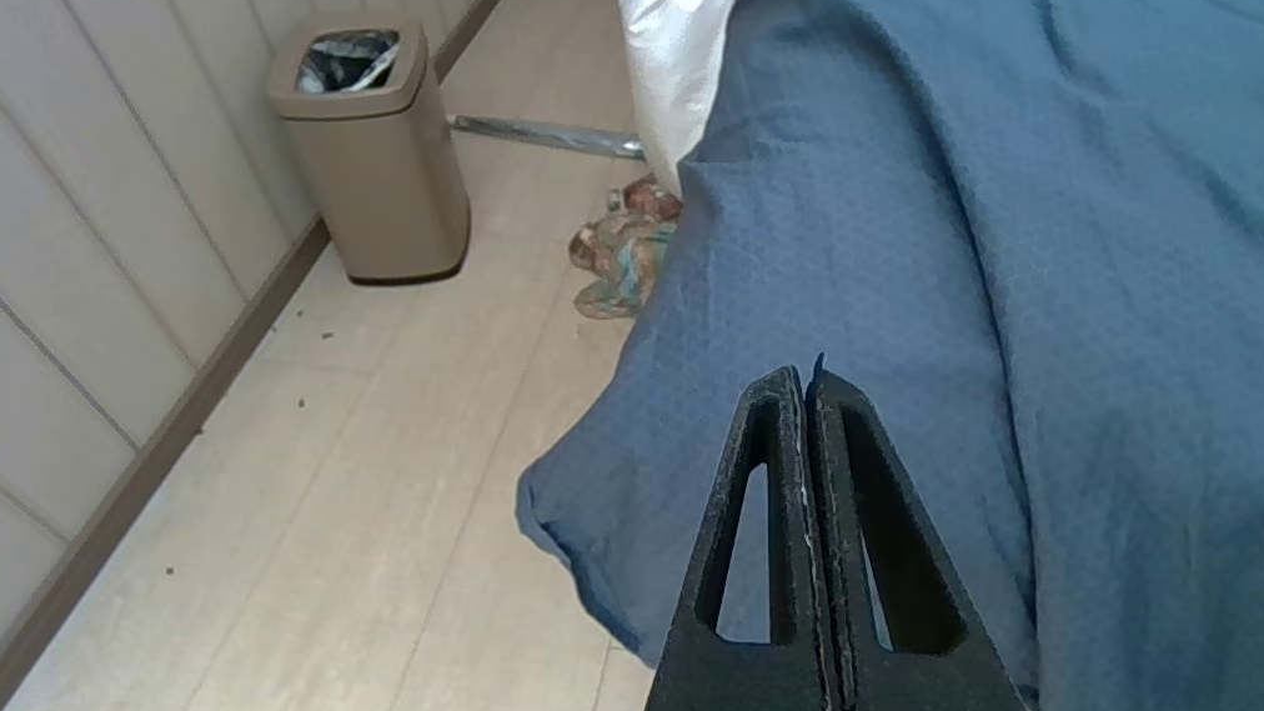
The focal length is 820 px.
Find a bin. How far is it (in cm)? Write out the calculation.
Position in the image: (371, 134)
Edge pixels: (301, 167), (449, 128)
Apparent span = √((449 − 301)² + (167 − 128)²) = 153 px
Physical span ≈ 19.9 cm
Distance from the camera = focal length × physical span / apparent span = 820 × 19.9 / 153 = 106.7 cm
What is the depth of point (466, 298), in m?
1.281
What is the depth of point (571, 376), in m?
1.184
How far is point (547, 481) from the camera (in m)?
0.409
